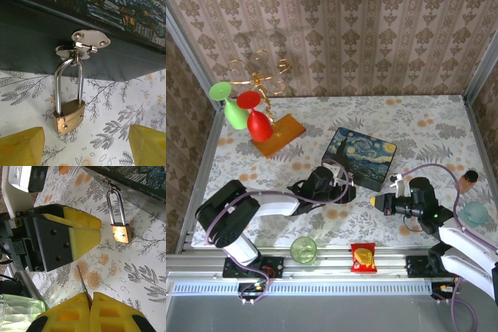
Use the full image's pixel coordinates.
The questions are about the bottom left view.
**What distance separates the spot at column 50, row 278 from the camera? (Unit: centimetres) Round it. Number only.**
34

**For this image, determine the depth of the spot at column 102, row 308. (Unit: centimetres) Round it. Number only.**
7

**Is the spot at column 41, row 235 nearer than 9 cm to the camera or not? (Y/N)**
N

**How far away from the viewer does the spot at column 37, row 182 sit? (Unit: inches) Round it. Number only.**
6

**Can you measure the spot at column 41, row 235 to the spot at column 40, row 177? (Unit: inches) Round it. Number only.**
3

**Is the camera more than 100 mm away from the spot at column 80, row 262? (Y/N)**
Y

